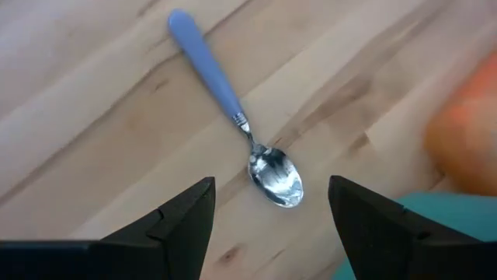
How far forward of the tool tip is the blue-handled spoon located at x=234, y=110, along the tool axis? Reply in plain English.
8.9 centimetres along the approach axis.
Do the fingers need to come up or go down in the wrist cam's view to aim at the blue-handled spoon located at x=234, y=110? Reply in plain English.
Go up to aim at the blue-handled spoon located at x=234, y=110.
